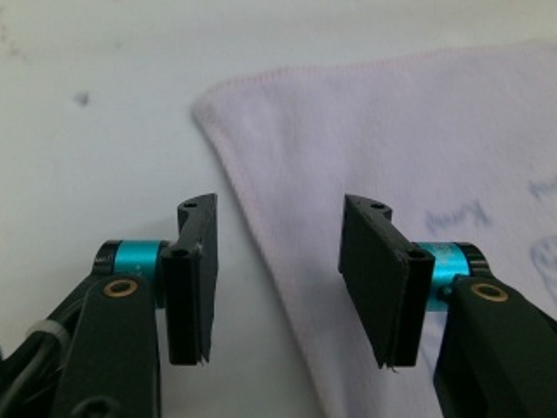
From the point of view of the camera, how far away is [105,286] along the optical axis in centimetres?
6.5

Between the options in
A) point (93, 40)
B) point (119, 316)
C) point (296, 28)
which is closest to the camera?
point (119, 316)

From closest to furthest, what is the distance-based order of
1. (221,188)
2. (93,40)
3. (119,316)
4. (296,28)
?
(119,316) → (221,188) → (93,40) → (296,28)

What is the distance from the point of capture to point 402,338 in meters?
0.075

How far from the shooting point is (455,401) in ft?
0.232

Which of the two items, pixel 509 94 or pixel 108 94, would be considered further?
pixel 509 94

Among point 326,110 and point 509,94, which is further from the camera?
point 509,94

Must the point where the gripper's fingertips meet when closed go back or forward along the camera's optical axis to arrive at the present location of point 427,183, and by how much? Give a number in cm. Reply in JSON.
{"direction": "forward", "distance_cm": 3.5}

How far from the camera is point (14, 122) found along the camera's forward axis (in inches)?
4.68

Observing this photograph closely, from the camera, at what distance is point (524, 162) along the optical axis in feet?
0.551

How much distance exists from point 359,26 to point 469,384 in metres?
0.175

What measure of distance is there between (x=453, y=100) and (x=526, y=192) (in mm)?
51

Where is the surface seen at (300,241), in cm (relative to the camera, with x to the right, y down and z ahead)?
(0.7, 1.0, 12.2)

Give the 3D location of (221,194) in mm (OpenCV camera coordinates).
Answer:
(-19, -5, 124)

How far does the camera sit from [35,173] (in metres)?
0.112

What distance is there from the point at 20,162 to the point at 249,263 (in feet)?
0.260

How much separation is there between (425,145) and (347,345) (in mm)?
91

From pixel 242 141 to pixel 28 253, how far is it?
0.255 ft

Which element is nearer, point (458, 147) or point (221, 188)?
point (221, 188)

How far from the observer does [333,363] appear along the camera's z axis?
105mm

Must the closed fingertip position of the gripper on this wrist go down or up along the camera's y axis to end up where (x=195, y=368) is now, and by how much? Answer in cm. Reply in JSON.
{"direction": "down", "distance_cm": 3.3}

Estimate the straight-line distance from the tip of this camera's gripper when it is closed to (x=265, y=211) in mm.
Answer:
13

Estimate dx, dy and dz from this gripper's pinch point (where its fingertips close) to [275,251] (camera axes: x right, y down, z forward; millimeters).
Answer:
(0, 6, 4)

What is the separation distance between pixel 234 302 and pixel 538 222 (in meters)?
0.122

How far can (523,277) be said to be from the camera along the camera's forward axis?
0.447 ft

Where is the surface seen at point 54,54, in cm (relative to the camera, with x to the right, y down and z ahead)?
(-8.7, -6.0, 13.8)

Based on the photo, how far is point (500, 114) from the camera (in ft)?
0.598
